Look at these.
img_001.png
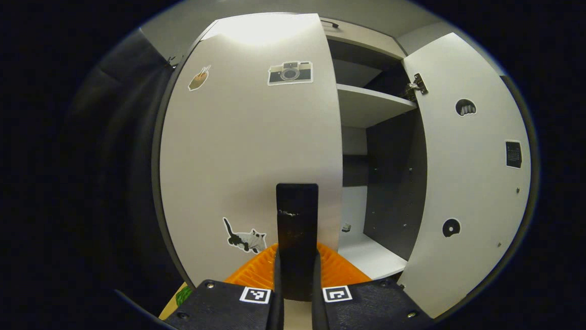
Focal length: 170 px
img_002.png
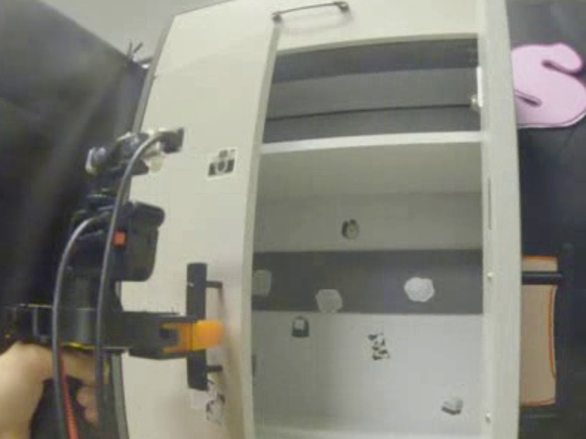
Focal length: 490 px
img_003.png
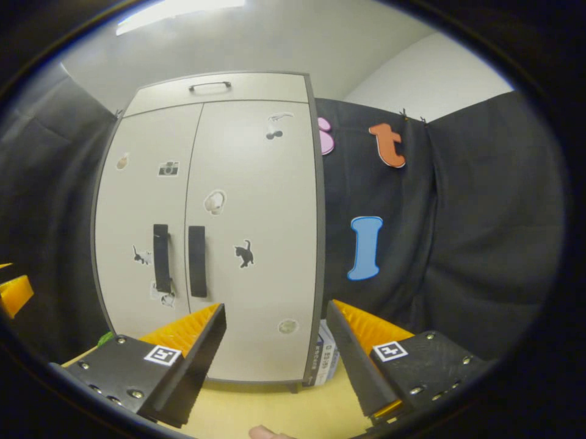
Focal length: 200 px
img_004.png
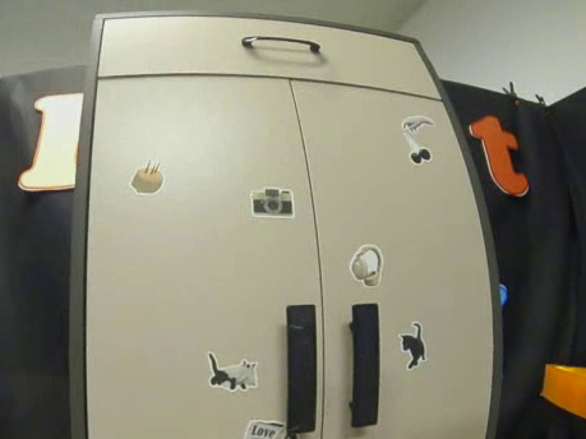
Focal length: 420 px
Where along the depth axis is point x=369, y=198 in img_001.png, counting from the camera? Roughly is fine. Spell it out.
Fifty-two centimetres

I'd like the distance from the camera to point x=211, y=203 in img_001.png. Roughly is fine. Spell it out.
Seventeen centimetres

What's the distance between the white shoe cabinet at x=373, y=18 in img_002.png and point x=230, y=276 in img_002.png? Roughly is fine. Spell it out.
Forty-three centimetres

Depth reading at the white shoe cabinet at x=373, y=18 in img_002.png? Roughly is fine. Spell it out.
Sixty-one centimetres

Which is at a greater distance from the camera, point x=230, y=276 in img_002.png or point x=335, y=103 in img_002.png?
Point x=335, y=103 in img_002.png

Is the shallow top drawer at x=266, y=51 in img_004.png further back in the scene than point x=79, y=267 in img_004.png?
Yes

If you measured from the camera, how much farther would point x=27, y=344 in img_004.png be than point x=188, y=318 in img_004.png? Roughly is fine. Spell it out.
Twenty-nine centimetres

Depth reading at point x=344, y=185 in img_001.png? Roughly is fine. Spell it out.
Fifty-three centimetres

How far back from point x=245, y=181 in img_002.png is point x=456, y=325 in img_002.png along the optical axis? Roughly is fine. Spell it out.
Twenty-six centimetres

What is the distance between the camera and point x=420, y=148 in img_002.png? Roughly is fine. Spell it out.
Fifty-eight centimetres

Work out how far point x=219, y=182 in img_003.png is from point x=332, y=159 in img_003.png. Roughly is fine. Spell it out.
Sixty-three centimetres

